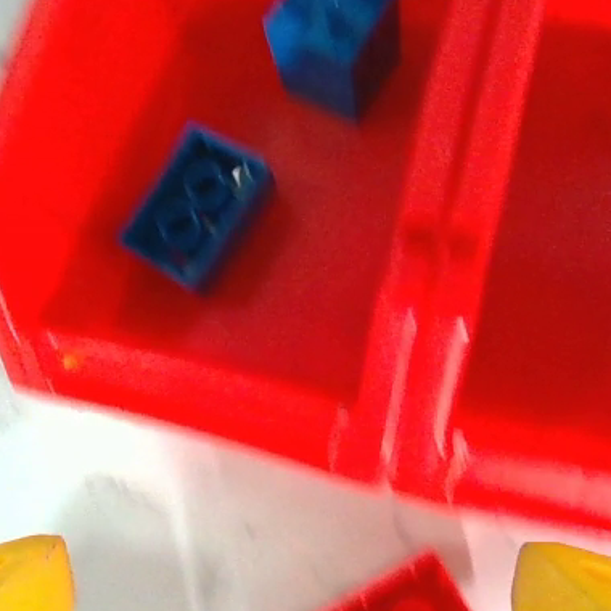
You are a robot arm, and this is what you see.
- From fingertips to the blue lego at (333,24), what's the distance? No need to be exact.
- 166 mm.
